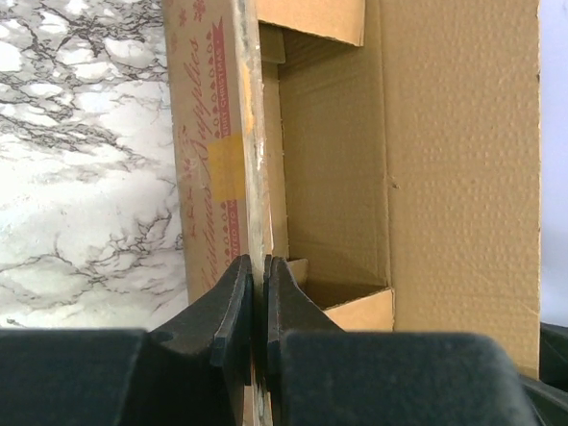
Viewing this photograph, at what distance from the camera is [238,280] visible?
11.1cm

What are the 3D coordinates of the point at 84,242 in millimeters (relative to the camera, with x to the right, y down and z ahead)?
(-162, 24, 300)

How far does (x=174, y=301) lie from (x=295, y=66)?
0.834ft

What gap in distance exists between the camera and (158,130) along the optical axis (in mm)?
332

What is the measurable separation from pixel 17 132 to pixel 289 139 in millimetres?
234

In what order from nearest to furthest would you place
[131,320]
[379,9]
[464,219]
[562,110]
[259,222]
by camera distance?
1. [259,222]
2. [464,219]
3. [379,9]
4. [131,320]
5. [562,110]

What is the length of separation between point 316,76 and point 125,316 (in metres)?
0.276

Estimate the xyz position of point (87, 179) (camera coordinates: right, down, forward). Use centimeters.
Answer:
(-15.9, -2.7, 30.1)

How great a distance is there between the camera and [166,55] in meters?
0.325

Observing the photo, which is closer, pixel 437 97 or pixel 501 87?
pixel 501 87

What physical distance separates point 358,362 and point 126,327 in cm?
33.4

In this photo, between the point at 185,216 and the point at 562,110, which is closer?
the point at 185,216

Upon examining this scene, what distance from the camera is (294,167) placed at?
38.8 cm

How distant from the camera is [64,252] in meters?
0.292

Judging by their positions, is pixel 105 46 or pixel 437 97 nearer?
pixel 437 97

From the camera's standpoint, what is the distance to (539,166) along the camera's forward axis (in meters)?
0.246

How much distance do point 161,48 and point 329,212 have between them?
0.211 meters

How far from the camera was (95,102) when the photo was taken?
30.3 centimetres

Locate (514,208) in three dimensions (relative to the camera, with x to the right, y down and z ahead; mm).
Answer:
(157, -3, 257)

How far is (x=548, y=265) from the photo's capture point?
0.768 meters

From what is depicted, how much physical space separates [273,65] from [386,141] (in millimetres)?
155

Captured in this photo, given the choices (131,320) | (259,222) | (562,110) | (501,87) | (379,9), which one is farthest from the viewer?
(562,110)

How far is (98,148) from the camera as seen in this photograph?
11.98 inches
